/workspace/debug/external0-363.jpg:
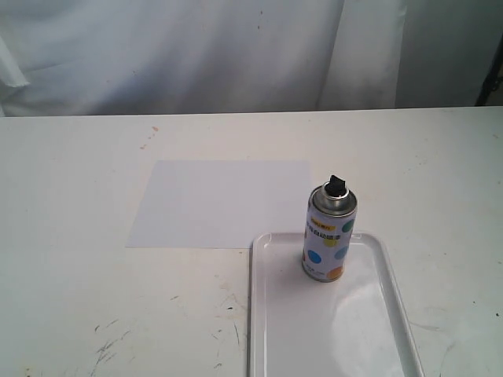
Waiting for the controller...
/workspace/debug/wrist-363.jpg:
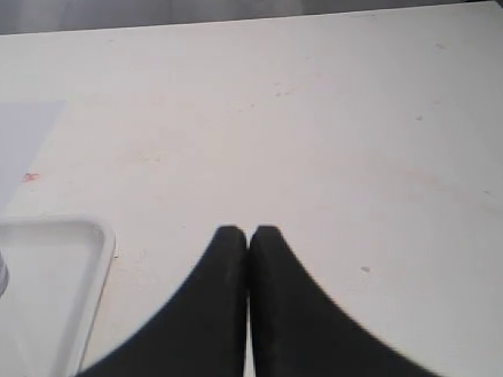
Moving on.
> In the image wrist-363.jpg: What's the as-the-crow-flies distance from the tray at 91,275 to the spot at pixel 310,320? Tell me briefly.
Looks like 0.300 m.
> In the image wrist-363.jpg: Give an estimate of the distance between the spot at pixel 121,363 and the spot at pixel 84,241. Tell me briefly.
That's roughly 0.331 m.
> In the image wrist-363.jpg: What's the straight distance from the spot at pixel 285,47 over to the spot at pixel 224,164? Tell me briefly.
roughly 0.223 m
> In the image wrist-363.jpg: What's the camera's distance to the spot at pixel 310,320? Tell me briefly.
The spot at pixel 310,320 sits about 0.081 m away.
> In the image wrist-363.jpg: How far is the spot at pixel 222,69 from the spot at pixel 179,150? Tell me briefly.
I'd say 0.148 m.
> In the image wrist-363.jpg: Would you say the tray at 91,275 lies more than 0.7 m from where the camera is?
nope
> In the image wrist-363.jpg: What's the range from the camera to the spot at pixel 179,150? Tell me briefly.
0.467 m or so.
